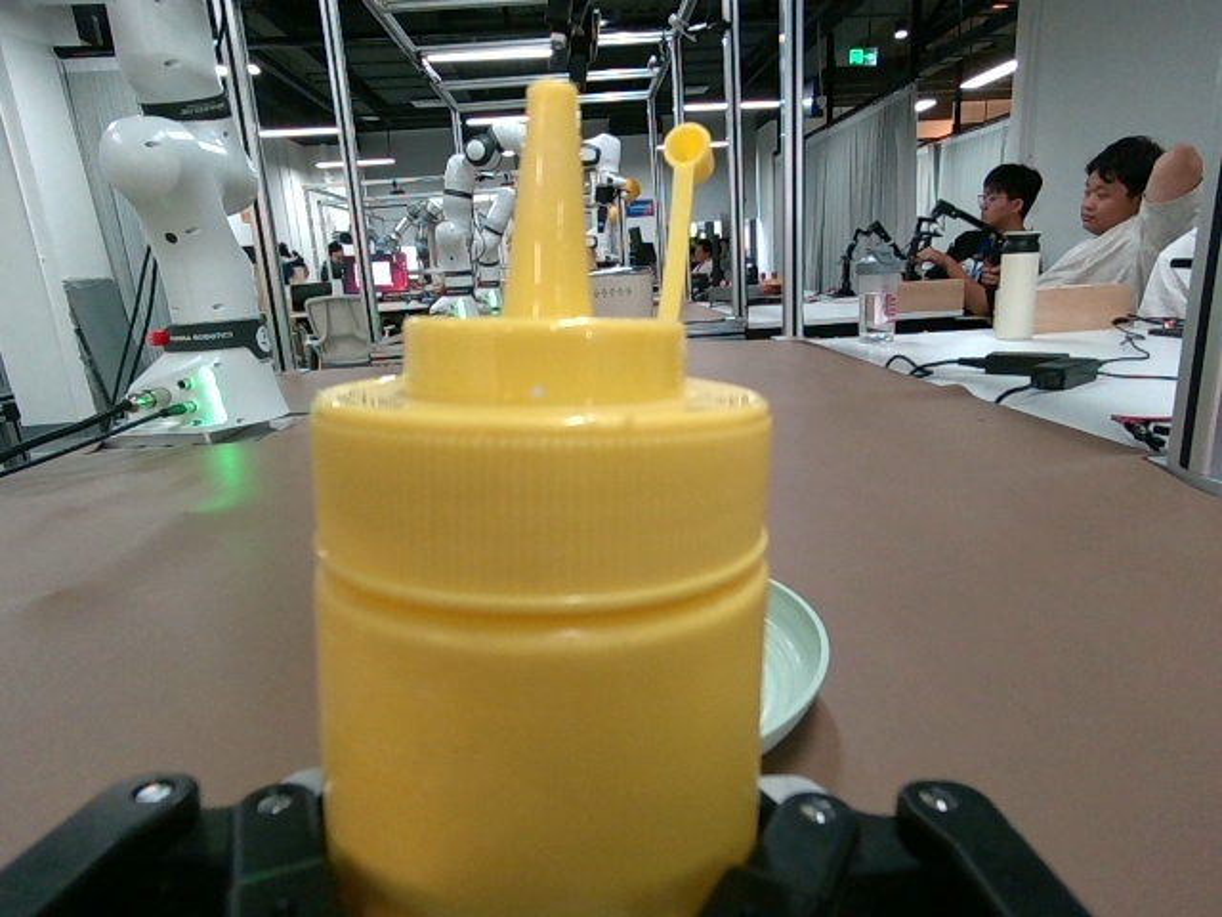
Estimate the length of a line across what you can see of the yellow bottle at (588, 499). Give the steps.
Real size ≈ 5.4 cm
Endpoints: (317, 499), (764, 499)
Apparent size = 764 - 317 = 447 px
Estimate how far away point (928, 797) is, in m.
0.103
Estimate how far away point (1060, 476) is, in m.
0.598
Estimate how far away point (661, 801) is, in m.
0.085
